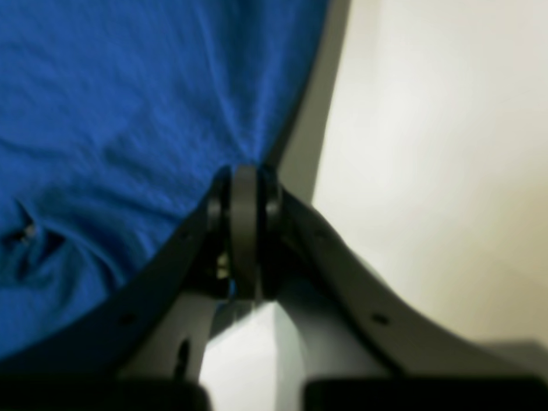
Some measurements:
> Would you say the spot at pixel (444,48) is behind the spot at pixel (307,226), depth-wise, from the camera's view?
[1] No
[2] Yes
[2]
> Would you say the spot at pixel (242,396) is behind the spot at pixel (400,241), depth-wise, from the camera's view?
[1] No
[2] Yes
[2]
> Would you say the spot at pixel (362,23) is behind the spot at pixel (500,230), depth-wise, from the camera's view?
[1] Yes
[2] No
[1]
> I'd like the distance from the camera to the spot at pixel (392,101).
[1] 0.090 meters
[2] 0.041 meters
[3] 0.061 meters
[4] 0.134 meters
[4]
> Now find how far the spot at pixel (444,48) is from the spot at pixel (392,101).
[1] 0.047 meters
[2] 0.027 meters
[2]
